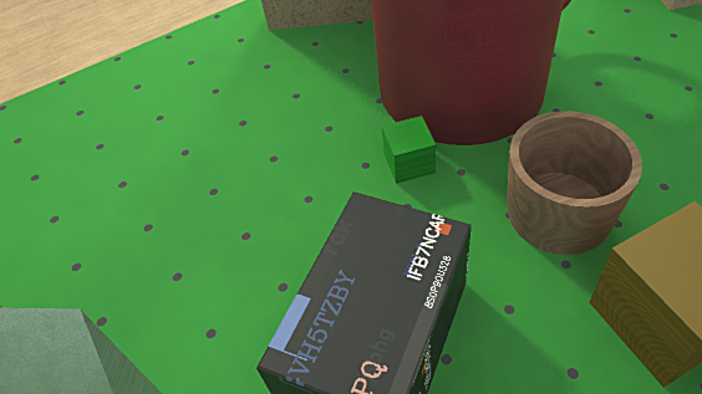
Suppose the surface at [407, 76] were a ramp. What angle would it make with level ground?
approx. 90°
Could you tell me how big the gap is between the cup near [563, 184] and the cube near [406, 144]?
approx. 1.4 inches
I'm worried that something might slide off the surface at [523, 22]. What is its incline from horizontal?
approx. 90°
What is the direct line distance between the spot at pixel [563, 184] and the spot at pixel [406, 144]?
approx. 3.0 inches
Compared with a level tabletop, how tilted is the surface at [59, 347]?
approx. 70°
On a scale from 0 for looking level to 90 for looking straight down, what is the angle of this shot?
approx. 51°
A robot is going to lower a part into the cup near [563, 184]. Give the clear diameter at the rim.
approx. 1.8 inches
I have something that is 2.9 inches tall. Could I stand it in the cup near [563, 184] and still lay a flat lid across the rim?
nope
